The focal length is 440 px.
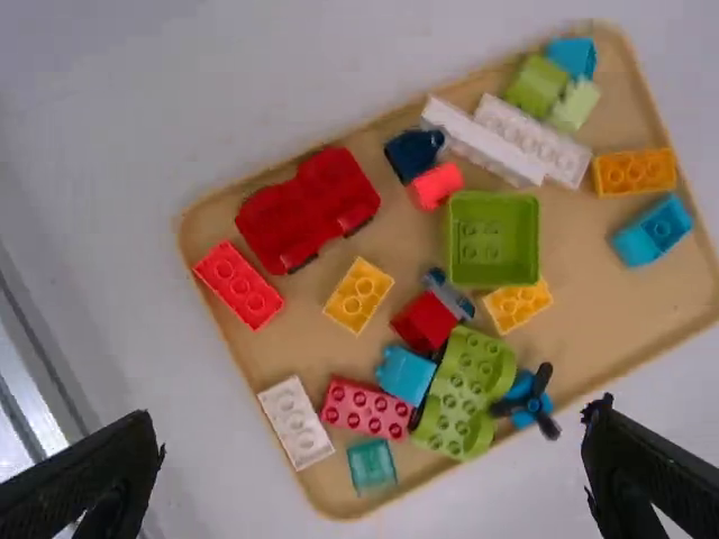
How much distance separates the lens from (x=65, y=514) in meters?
0.067

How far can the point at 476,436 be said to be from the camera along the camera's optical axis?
0.318 meters

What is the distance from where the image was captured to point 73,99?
31.4 cm

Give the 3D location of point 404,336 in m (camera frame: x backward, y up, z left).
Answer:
(-0.327, -0.046, -0.027)

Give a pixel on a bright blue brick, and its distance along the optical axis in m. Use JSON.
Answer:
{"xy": [652, 231], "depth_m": 0.337}

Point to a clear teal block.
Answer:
(372, 465)

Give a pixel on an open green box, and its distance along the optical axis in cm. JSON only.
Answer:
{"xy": [491, 240], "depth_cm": 32.1}

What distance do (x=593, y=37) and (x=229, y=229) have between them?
0.324 meters

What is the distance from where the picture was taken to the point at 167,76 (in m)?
0.320

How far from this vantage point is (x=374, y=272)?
1.028 ft

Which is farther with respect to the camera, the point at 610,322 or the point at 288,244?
the point at 610,322

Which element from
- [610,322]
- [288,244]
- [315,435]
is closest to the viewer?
[288,244]

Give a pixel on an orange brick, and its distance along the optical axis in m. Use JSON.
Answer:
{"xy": [635, 172], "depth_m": 0.334}

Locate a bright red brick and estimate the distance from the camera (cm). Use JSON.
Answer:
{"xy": [238, 285], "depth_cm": 31.3}

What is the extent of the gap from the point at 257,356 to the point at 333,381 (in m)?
0.060

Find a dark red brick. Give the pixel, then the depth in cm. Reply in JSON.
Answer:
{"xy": [365, 407], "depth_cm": 31.7}

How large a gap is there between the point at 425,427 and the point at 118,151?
0.982ft

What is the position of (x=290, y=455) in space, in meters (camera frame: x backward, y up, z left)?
(-0.320, -0.133, 0.058)

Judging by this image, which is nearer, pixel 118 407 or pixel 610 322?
pixel 118 407

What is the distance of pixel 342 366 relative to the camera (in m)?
0.335

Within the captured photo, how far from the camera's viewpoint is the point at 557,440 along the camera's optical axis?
1.177ft

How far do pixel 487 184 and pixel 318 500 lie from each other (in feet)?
0.904

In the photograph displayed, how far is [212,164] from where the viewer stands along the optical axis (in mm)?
325
